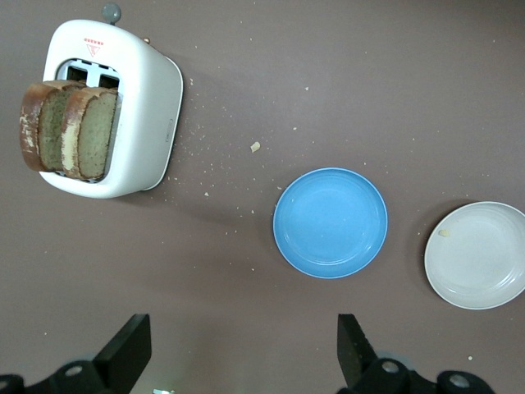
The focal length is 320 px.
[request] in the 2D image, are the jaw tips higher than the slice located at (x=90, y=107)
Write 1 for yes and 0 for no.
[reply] 0.
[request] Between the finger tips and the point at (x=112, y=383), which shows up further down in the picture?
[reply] The point at (x=112, y=383) is further down in the picture.
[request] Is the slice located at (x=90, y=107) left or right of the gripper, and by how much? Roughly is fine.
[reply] Seen from the wrist camera, the slice located at (x=90, y=107) is offset from the fingertips by 18 centimeters to the left.
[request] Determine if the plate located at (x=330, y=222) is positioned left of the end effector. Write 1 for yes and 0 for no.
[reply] 0
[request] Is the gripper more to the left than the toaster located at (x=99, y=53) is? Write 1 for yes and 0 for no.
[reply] 0
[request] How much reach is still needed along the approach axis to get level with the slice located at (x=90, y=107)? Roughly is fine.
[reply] Counting only the direction the gripper points, the slice located at (x=90, y=107) is ahead of the jaw tips by 20 centimeters.
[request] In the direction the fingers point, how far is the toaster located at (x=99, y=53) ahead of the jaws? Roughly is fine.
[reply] Measured along the approach axis, the fingertips are short of the toaster located at (x=99, y=53) by 24 centimeters.
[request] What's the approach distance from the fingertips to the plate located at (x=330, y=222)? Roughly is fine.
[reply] Moving straight along its axis, the tool tip reaches the level of the plate located at (x=330, y=222) after 41 centimeters.
